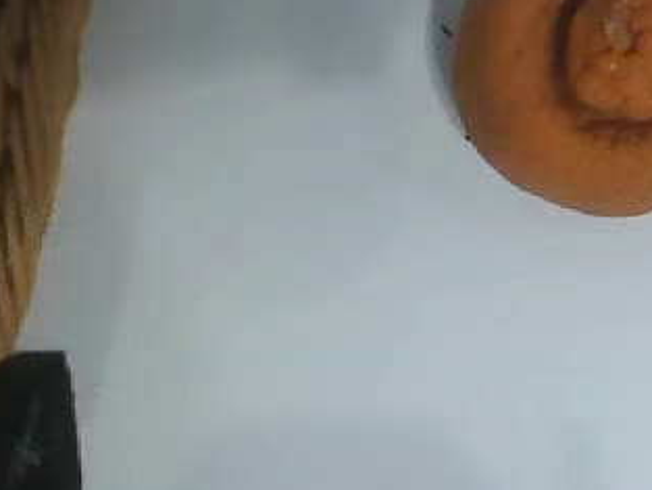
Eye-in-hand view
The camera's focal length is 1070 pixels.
The z-distance from the camera to the spot at x=488, y=430 is 32.3 centimetres.
In camera coordinates, the spot at x=355, y=457 has a depth of 33.0 centimetres.
Taking depth into account, the spot at x=290, y=267 and the spot at x=553, y=384 are 8.6 centimetres apart.
The distance from the spot at x=128, y=380 to the spot at x=198, y=401 is 2.2 centimetres.
In camera coordinates, the spot at x=128, y=380 has a depth of 33.5 centimetres.
The spot at x=459, y=59 appears at a camera distance of 28.8 centimetres.
The z-distance from the camera to the spot at x=553, y=384 is 31.9 centimetres.
The estimated distance from the spot at x=459, y=59 to the spot at x=355, y=457 is 12.5 centimetres.
